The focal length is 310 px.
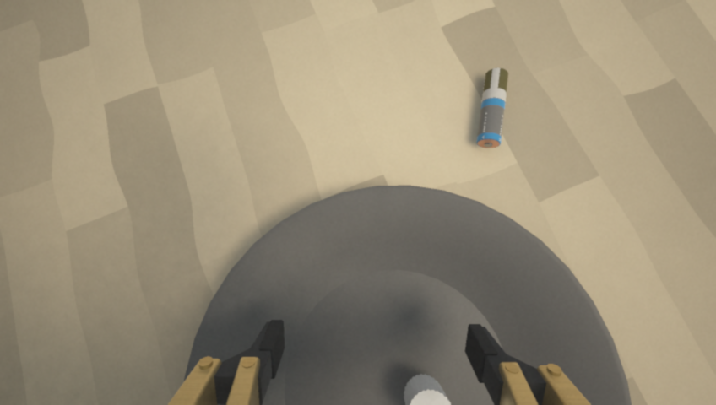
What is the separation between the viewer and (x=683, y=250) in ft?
0.608

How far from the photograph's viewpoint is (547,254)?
0.165 metres

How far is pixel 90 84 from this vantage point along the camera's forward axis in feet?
0.755

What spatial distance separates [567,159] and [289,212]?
0.597 ft

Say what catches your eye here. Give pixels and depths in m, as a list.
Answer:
- battery [492, 108]: 0.196 m
- plate [405, 301]: 0.183 m
- cap [425, 391]: 0.152 m

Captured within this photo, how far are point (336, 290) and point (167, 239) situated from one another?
11.5cm

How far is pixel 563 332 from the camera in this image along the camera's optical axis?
164mm

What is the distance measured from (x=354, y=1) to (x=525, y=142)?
16.1cm

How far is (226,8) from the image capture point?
0.783 feet

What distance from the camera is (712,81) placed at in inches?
8.16

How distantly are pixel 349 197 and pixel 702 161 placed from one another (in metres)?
0.222

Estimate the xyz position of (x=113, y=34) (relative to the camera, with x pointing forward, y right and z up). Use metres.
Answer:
(0.239, -0.186, 0.128)

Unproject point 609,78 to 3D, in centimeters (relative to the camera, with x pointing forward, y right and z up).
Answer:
(21.1, 16.9, 8.3)

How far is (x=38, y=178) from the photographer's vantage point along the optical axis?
216 millimetres

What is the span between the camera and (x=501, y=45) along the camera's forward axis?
0.724 ft

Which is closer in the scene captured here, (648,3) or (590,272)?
(590,272)

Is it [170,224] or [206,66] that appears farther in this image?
[206,66]
